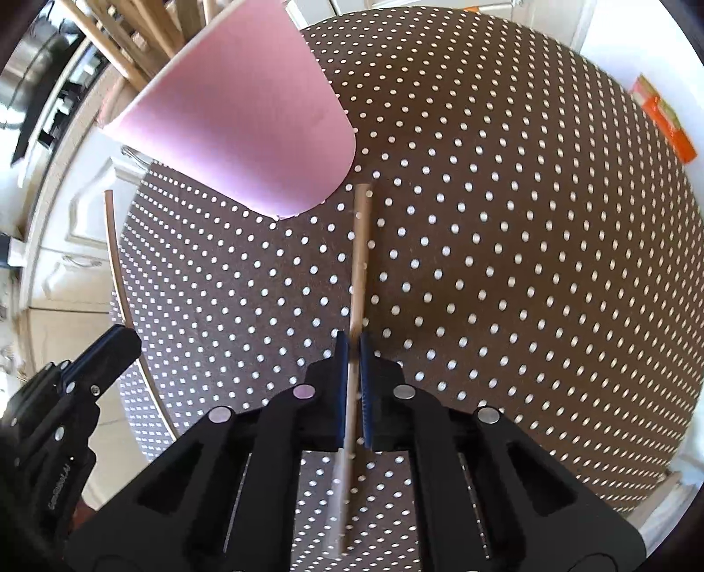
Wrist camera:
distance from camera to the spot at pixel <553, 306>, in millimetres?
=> 108 mm
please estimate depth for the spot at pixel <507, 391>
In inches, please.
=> 4.3 in
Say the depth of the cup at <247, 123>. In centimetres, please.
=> 8.0 cm
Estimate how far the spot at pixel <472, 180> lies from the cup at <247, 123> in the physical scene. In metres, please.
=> 0.109 m
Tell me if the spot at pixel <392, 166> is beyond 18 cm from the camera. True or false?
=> false
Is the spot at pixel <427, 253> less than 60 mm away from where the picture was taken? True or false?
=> false
